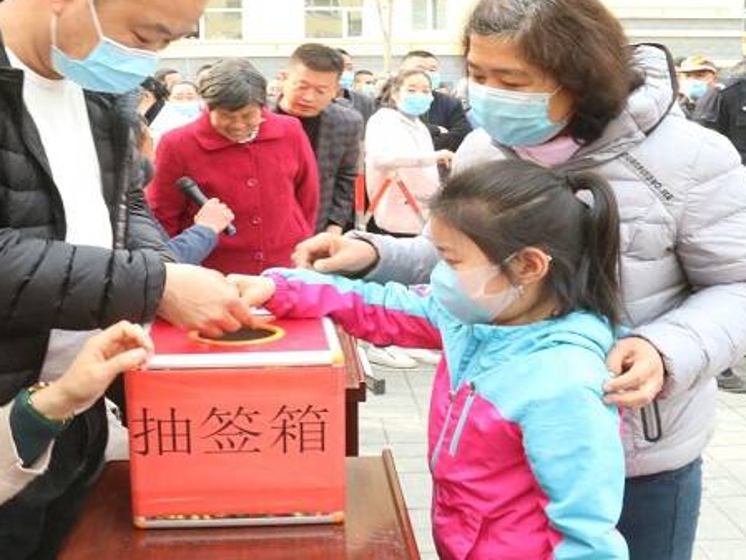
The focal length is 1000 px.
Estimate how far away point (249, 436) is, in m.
1.43
